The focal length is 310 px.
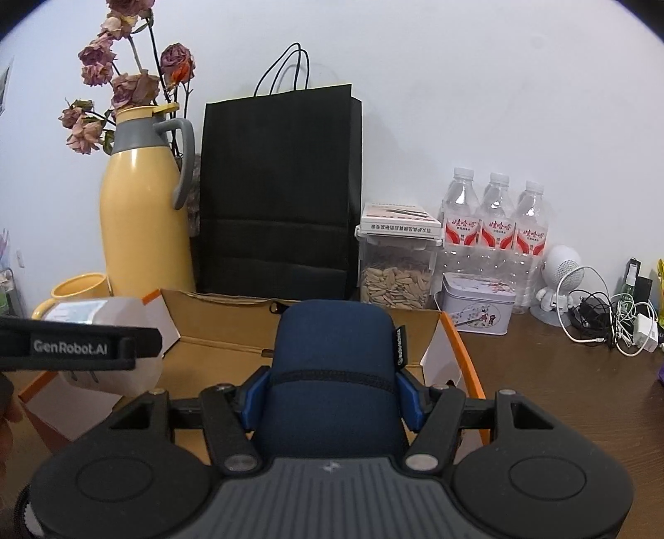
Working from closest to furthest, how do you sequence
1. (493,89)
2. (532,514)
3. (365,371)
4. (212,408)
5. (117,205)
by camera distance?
(532,514) < (212,408) < (365,371) < (117,205) < (493,89)

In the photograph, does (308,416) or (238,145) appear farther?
(238,145)

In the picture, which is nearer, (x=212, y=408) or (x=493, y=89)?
(x=212, y=408)

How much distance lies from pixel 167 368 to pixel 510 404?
0.323 m

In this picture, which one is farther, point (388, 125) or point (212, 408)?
point (388, 125)

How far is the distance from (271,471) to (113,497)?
3.2 centimetres

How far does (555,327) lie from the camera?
410 millimetres

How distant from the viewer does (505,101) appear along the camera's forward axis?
37.0 cm

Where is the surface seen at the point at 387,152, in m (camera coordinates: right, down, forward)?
(0.090, -0.238, 0.457)

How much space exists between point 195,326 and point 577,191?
2.073 ft

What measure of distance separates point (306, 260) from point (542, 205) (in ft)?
1.280

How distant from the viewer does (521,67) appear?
33.4cm

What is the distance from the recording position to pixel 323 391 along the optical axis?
0.327 feet

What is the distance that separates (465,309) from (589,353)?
0.714 ft

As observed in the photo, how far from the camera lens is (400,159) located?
0.457 m

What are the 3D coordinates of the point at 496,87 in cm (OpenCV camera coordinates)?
(26.8, -34.8, 36.5)

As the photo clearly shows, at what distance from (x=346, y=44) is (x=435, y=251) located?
38.7cm

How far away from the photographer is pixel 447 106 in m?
0.402

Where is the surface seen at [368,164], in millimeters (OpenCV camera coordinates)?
(59, -221, 473)

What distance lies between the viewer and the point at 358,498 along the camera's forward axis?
4.6 centimetres

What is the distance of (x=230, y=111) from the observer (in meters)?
0.392

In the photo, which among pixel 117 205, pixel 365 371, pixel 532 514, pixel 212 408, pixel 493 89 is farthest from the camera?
pixel 493 89

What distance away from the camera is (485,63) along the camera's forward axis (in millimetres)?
351
